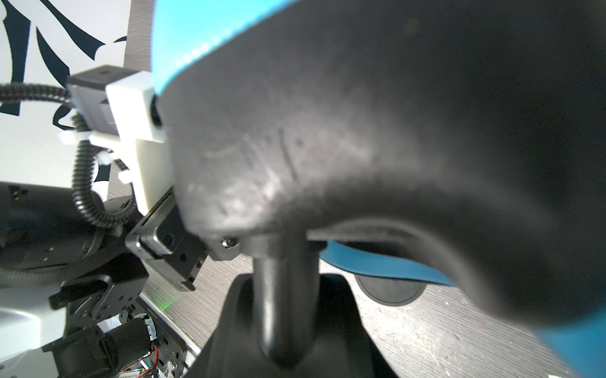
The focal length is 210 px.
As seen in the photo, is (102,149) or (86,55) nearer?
(102,149)

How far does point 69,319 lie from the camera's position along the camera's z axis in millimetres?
178

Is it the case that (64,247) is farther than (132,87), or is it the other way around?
(64,247)

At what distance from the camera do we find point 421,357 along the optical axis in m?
0.20

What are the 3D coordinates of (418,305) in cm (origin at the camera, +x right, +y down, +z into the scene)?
(12.1, 10.3, 20.2)

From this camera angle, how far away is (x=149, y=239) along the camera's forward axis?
5.33 inches

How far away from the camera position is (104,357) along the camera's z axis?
0.997 feet

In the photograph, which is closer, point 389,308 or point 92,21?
point 389,308

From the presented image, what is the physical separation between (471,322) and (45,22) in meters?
0.77

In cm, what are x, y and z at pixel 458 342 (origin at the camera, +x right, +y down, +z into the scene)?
(14.8, 12.6, 18.7)

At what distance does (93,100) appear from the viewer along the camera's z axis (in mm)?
105

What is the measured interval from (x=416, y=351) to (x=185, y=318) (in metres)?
0.36

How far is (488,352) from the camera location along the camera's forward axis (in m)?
0.18

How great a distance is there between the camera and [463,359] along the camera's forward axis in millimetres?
186

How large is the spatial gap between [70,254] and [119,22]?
56.8 centimetres

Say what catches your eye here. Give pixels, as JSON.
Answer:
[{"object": "black wheel stem", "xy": [285, 268]}]

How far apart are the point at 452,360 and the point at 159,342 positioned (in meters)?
0.45

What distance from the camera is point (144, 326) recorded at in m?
0.38
